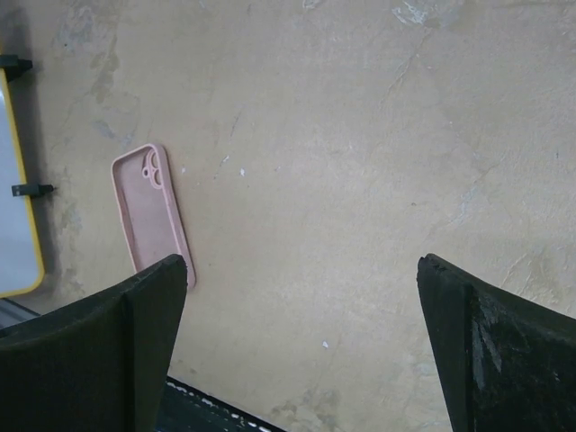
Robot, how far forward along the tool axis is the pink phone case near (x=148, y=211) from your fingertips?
18 cm in the pointing direction.
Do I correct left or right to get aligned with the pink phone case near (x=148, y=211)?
The answer is left.
